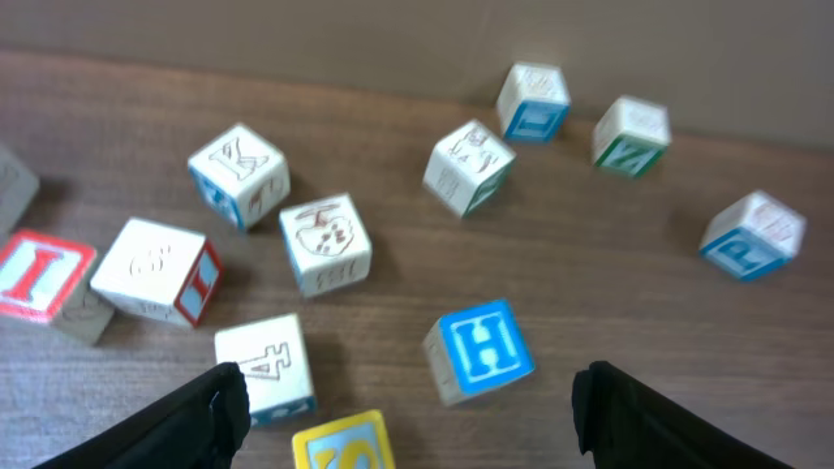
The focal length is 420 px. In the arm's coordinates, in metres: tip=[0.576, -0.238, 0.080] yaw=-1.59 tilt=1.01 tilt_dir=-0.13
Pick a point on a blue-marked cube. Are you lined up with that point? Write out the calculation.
Blue-marked cube: at (534, 98)
Going straight down, the gripper lands at: (386, 420)
Gap right in the picture ~ 0.076 m
Gap up in the picture ~ 0.168 m
Picture right, in the arm's axes = (cos(yaw), sin(yaw)) = (cos(-1.59), sin(-1.59)) = (-0.019, -1.000)
Picture up, in the arm's axes = (-sin(yaw), cos(yaw)) = (1.000, -0.019)
Move = gap right * picture right + gap up * picture up = 0.076 * (-0.019, -1.000) + 0.168 * (1.000, -0.019) = (0.167, -0.079) m
Target = tip + move = (0.576, -0.238) + (0.167, -0.079) = (0.743, -0.317) m
Length of the move = sqrt(0.167**2 + (-0.079)**2) = 0.185 m
Lined up (within 0.02 m)? 0.185 >= 0.02, so no
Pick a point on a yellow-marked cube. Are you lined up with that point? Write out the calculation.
Yellow-marked cube: at (345, 443)
Going straight down, the gripper lands at: (386, 420)
Gap right in the picture ~ -0.013 m
Gap up in the picture ~ -0.007 m
Picture right, in the arm's axes = (cos(yaw), sin(yaw)) = (cos(-1.59), sin(-1.59)) = (-0.019, -1.000)
Picture up, in the arm's axes = (-sin(yaw), cos(yaw)) = (1.000, -0.019)
Move = gap right * picture right + gap up * picture up = -0.013 * (-0.019, -1.000) + (-0.007) * (1.000, -0.019) = (-0.007, 0.013) m
Target = tip + move = (0.576, -0.238) + (-0.007, 0.013) = (0.569, -0.225) m
Length of the move = sqrt((-0.007)**2 + 0.013**2) = 0.015 m
Lined up (within 0.02 m)? 0.015 < 0.02, so yes
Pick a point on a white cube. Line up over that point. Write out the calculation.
White cube: at (239, 168)
Going straight down, the gripper lands at: (386, 420)
Gap right in the picture ~ -0.068 m
Gap up in the picture ~ 0.099 m
Picture right, in the arm's axes = (cos(yaw), sin(yaw)) = (cos(-1.59), sin(-1.59)) = (-0.019, -1.000)
Picture up, in the arm's axes = (-sin(yaw), cos(yaw)) = (1.000, -0.019)
Move = gap right * picture right + gap up * picture up = -0.068 * (-0.019, -1.000) + 0.099 * (1.000, -0.019) = (0.100, 0.066) m
Target = tip + move = (0.576, -0.238) + (0.100, 0.066) = (0.676, -0.172) m
Length of the move = sqrt(0.100**2 + 0.066**2) = 0.120 m
Lined up to begin with (within 0.02 m)? 0.120 >= 0.02, so no
